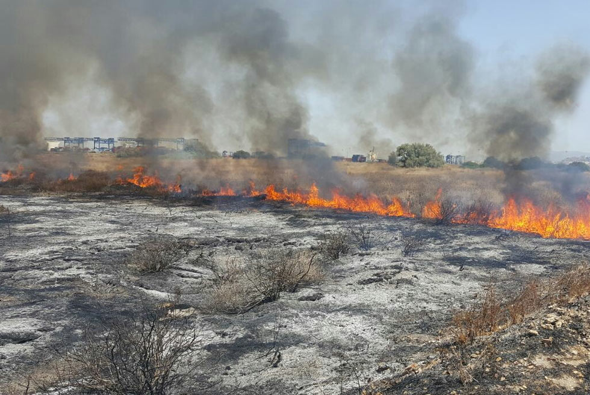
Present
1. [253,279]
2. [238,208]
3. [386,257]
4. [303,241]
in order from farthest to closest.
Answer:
[238,208] > [303,241] > [386,257] > [253,279]

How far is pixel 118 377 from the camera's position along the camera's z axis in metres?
3.63

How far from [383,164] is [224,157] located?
17611 mm

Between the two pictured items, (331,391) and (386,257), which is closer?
(331,391)

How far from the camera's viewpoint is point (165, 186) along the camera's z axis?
25.9 metres

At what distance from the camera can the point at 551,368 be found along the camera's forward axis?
3.78m

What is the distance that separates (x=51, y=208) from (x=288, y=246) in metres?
12.0

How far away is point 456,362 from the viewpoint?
4.04 metres

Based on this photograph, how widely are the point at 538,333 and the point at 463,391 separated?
1.46 m

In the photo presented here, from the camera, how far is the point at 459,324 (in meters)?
5.28

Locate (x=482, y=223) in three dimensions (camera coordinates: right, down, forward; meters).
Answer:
(6.68, 0.91, 14.29)

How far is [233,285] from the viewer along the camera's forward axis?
6.90m

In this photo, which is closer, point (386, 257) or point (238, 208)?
point (386, 257)

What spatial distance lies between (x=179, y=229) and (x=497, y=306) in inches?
414

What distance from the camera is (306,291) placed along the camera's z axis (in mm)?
7375

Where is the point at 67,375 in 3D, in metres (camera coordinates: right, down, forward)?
(-2.64, 2.06, 4.66)

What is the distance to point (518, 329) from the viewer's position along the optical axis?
181 inches

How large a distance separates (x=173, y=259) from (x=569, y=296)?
7.51 meters

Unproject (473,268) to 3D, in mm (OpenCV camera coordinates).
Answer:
(3933, 1559, 8844)

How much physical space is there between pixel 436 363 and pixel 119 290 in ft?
18.5

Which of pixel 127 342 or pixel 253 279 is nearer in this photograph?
pixel 127 342

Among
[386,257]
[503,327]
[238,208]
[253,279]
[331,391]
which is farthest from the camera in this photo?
[238,208]

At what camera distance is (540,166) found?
66.6 ft
